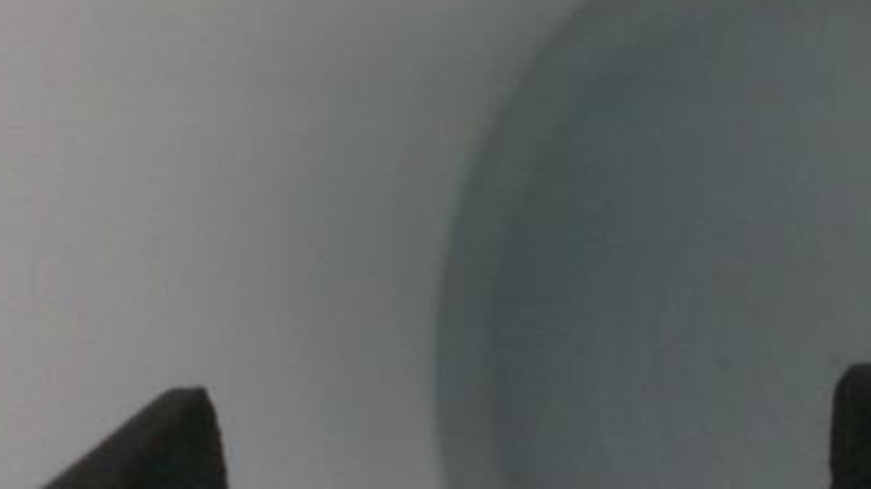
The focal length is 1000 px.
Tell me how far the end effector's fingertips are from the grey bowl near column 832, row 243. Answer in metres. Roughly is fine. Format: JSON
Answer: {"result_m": 0.12}
